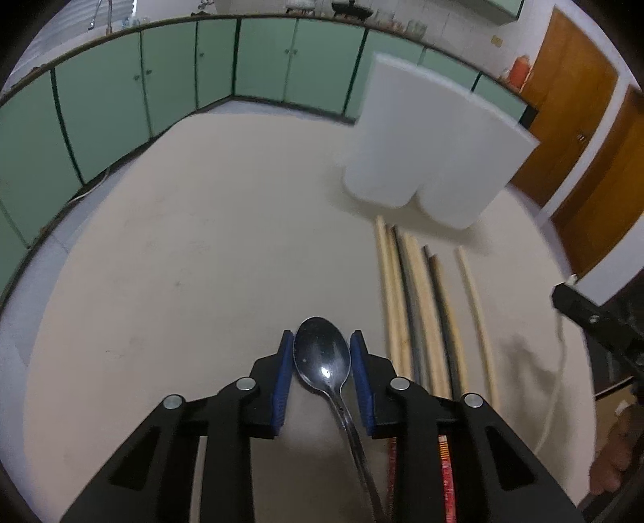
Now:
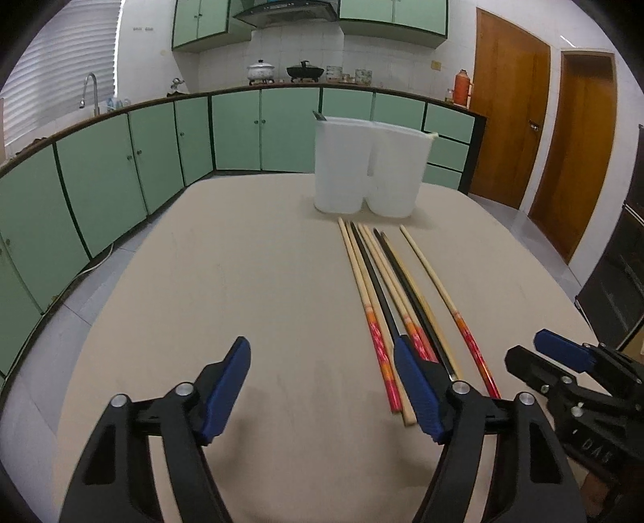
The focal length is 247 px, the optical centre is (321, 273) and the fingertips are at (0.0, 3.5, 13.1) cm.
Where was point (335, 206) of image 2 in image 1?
[373, 192]
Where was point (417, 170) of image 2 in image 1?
[503, 175]
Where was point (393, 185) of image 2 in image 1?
[465, 187]
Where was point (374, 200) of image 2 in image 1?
[429, 197]
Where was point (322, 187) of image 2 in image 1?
[363, 162]
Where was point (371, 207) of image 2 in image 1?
[421, 204]
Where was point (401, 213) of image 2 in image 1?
[459, 224]
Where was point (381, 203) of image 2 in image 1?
[438, 204]
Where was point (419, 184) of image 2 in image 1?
[496, 193]
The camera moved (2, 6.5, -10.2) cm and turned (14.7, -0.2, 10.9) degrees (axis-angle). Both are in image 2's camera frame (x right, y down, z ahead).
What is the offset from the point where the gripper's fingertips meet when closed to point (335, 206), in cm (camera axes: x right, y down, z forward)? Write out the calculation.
In image 1: (373, 192)
Lens distortion: small
With the camera's turn undone = (373, 192) rotated by (-14.7, 0.2, -10.9) degrees = (362, 250)
Parallax in y = 250 − 206 = 44 px
Pixels from centre = 250 − 273 = -23 px
Depth = (focal length × move down − pixels from centre × move ahead) ÷ parallax = (247 × 6.5 − (-23) × (-10.2)) ÷ 44 = (1605.5 − 234.6) ÷ 44 = 1370.9 ÷ 44 = 31.2 cm
Right of the camera ≈ 1.7 cm
Down from the camera ≈ -8.6 cm
Offset = (right, down, depth) − fingertips = (1.7, -8.6, 31.2) − (0.0, 3.5, 13.1) = (1.7, -12.1, 18.1) cm
Would the fingertips close on that exact spot? no
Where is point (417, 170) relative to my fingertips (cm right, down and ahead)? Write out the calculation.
In image 1: (503, 175)
Lens distortion: too large to triangulate
Depth ≈ 28.1 cm
Right of the camera ≈ 12.3 cm
Down from the camera ≈ -13.2 cm
Offset = (right, down, depth) − fingertips = (12.3, -13.2, 28.1) − (0.0, 3.5, 13.1) = (12.3, -16.7, 15.0) cm
Would the fingertips close on that exact spot? no
